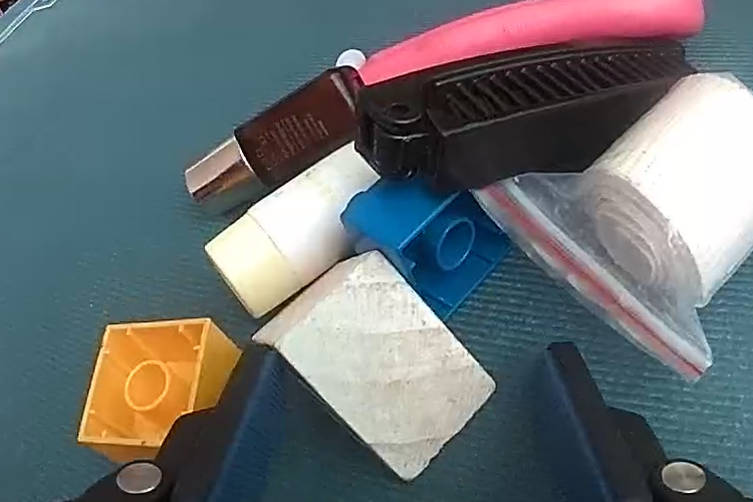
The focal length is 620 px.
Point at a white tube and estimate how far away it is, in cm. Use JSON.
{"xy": [285, 254], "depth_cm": 14.5}
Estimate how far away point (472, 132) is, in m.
0.115
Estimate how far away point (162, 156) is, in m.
0.219
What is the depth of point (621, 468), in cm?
7.8
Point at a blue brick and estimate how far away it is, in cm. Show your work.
Location: (436, 244)
Opposite edges: (394, 267), (460, 194)
Span in pixels = sqrt((460 - 394)^2 + (267 - 194)^2) = 98 px
True span: about 2.0 cm
Distance from the camera = focal length * true span / span in pixels = 620 * 2.0 / 98 = 12.7 cm
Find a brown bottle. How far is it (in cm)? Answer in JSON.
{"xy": [285, 144], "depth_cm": 16.5}
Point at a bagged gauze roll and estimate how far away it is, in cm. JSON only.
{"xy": [677, 214], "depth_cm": 10.7}
